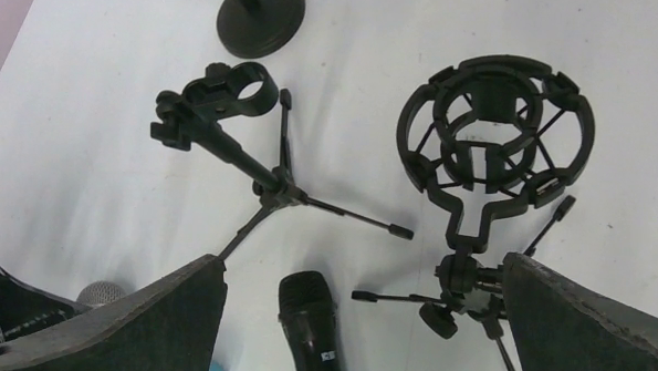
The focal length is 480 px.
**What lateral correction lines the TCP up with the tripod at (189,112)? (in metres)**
0.11m left

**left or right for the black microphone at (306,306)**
left

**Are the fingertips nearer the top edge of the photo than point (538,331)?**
yes

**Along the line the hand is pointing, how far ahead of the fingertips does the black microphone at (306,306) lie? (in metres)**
roughly 0.10m

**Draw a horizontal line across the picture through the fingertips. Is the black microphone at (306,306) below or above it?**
below

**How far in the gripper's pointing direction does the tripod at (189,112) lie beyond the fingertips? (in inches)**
roughly 6in

